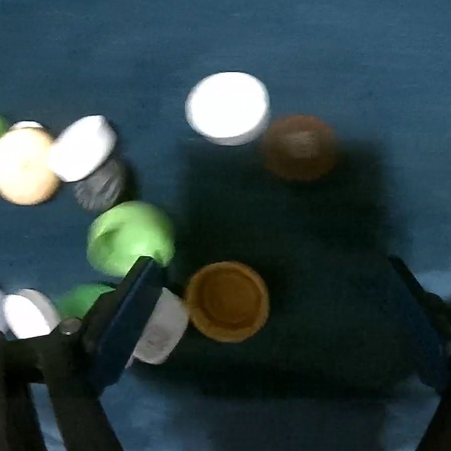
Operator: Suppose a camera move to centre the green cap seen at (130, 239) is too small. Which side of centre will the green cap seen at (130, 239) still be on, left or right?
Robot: left
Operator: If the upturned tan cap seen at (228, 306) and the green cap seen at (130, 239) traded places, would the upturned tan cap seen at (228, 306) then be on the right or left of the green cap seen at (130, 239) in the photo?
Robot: left
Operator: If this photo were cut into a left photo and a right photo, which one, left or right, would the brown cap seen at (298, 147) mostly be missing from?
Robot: left
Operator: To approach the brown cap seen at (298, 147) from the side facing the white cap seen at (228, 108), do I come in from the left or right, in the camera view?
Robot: left
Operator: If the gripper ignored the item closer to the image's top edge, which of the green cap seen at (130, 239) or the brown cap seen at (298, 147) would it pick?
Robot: the green cap
